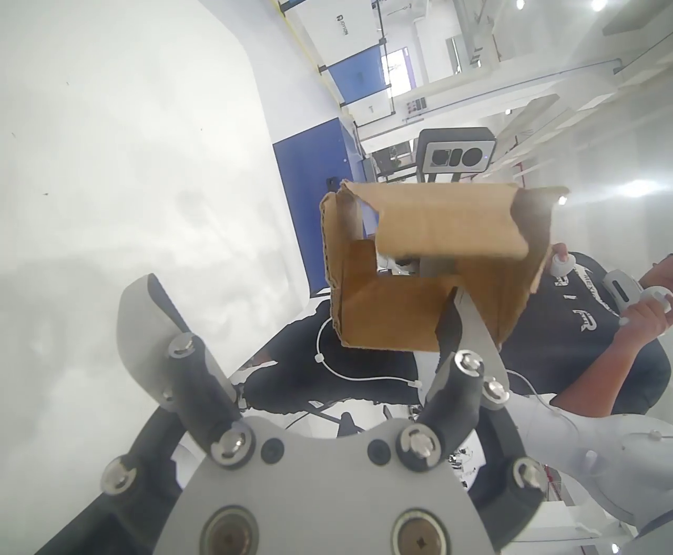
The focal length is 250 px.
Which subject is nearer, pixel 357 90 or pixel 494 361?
pixel 494 361

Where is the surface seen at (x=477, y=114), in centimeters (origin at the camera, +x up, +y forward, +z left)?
(333.7, 494.9, -308.0)

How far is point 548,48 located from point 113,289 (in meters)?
7.039

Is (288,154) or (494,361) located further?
(288,154)

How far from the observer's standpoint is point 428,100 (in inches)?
199.37

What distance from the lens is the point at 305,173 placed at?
24.30 inches

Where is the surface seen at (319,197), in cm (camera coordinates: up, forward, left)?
(19.6, 61.9, 1.8)

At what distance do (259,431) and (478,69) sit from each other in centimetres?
677.0

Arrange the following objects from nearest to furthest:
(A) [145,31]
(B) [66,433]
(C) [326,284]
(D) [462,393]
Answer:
(D) [462,393] < (B) [66,433] < (A) [145,31] < (C) [326,284]

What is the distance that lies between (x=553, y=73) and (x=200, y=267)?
686.9cm

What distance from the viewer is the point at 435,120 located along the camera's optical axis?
510.4 centimetres

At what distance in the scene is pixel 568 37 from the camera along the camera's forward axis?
3.710 meters

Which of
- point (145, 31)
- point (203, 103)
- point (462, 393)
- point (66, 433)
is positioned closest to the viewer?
point (462, 393)

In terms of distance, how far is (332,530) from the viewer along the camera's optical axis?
0.045m

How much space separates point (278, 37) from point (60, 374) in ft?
12.310

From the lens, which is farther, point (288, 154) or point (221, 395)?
point (288, 154)

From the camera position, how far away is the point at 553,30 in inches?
149.60

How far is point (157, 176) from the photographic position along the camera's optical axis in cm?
27.7

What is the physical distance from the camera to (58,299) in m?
0.174

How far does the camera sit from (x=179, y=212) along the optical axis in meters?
0.297

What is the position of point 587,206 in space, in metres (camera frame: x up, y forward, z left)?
(1.445, 4.731, -5.277)

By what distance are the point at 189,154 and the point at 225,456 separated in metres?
0.376

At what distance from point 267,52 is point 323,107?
1.662 meters
